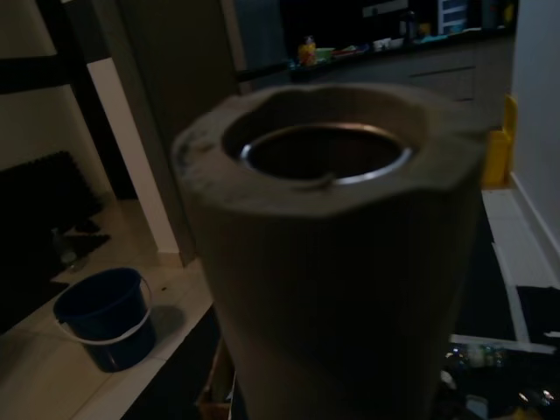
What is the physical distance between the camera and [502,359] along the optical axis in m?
1.006

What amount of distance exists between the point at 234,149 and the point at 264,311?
3.8 cm

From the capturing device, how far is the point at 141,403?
3.548 ft

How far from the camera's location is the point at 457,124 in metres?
0.074

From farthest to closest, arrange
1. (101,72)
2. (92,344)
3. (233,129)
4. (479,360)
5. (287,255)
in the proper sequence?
(101,72)
(92,344)
(479,360)
(233,129)
(287,255)

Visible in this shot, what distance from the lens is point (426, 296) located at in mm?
69

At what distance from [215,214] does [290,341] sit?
0.099ft

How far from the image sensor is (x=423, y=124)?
78 mm

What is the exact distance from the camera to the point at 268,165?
0.090 metres

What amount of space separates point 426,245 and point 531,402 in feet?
3.762

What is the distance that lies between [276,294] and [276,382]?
0.028 metres

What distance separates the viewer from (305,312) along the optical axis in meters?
0.066

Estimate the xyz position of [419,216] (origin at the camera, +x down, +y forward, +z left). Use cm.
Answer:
(0.2, 5.9, -2.3)

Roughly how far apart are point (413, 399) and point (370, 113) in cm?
7.0

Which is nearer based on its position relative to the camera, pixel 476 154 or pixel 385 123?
pixel 476 154

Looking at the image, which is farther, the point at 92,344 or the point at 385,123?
the point at 92,344

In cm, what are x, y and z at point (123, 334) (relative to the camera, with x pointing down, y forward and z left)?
(42.9, 117.1, 51.7)

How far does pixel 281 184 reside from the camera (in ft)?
0.207

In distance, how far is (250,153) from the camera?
0.085 meters

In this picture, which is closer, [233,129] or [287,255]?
[287,255]

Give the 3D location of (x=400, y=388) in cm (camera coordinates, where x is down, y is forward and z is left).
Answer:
(4.1, 7.9, -2.7)

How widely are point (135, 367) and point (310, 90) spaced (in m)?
1.374

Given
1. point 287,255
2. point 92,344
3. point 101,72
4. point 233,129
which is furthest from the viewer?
point 101,72
